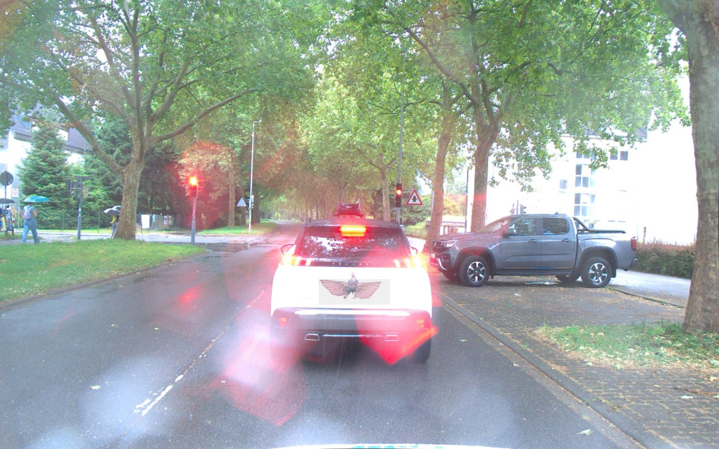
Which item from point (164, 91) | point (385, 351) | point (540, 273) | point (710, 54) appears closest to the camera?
point (385, 351)

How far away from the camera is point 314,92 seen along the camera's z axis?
32.6 m

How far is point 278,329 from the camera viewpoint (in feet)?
20.3

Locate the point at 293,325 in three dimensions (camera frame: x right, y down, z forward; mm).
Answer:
(-725, 1013, 6138)

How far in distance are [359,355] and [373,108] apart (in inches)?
1165

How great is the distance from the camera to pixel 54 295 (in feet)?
37.0

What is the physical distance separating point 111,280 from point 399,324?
33.6ft

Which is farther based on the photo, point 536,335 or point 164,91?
point 164,91

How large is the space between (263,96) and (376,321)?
85.9 feet

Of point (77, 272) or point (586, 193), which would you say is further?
point (586, 193)

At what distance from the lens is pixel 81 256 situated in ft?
58.9

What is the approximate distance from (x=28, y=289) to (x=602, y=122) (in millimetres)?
16820

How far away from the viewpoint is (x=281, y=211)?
6202mm

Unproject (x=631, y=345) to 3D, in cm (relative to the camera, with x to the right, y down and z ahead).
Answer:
(317, 142, 721)

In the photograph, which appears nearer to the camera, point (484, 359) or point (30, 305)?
point (484, 359)

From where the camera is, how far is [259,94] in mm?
31168

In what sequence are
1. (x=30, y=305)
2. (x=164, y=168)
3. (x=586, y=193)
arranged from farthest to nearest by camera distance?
1. (x=164, y=168)
2. (x=586, y=193)
3. (x=30, y=305)

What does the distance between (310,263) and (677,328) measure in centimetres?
494

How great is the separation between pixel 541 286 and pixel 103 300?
33.9 ft

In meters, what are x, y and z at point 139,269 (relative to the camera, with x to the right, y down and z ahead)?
(-6.26, 1.29, 16.77)

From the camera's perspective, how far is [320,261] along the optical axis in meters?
6.12

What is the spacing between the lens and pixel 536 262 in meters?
15.4

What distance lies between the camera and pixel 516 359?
20.1ft
